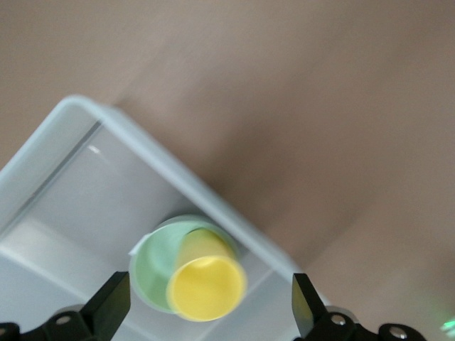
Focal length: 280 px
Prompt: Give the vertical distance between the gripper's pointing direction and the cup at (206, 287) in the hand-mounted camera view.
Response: Down by 74 mm

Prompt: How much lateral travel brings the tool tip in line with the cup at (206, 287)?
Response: Left by 15 mm

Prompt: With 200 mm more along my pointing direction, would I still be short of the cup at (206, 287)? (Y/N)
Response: N

